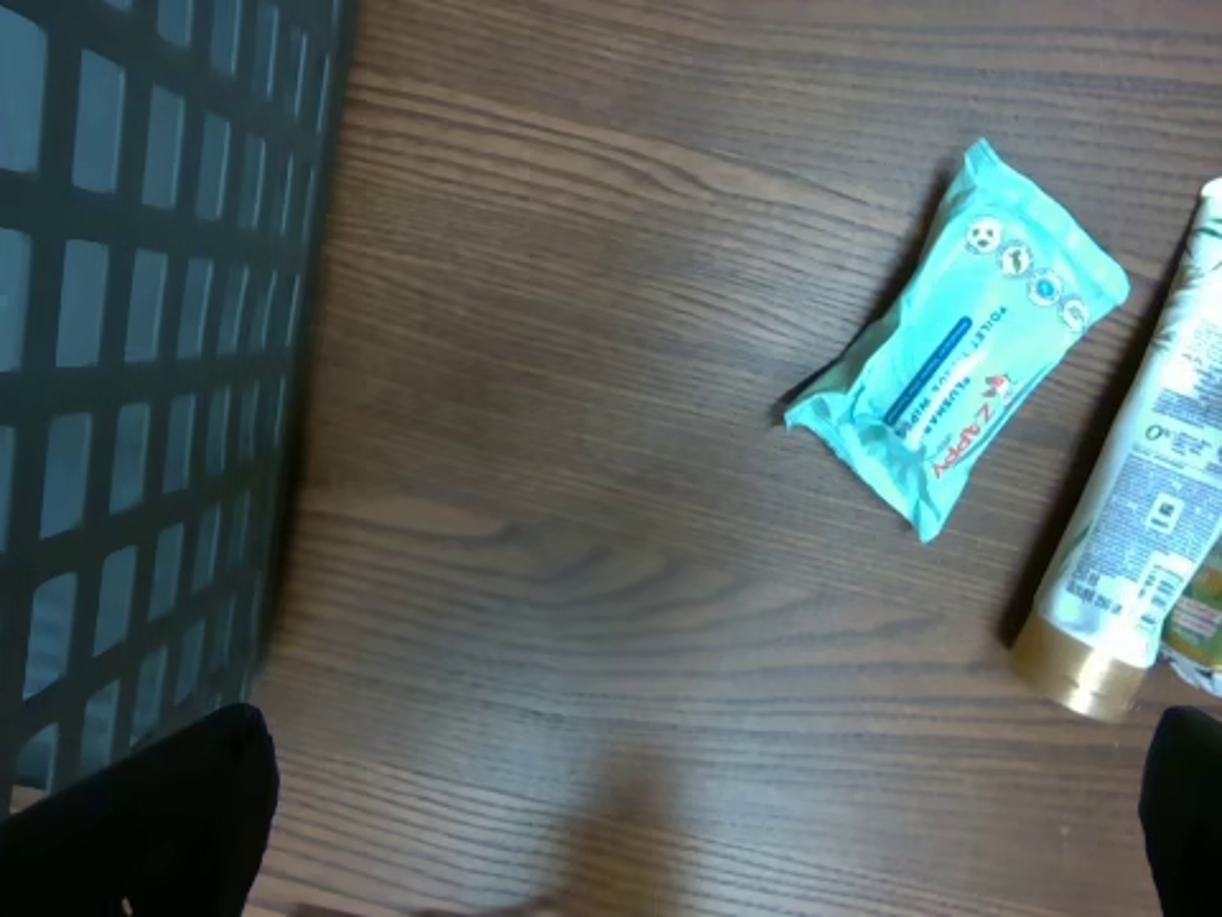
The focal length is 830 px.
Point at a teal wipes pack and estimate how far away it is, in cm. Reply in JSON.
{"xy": [1017, 281], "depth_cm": 30.4}
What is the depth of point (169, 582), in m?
0.231
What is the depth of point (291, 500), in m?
0.348
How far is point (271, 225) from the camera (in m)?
0.257
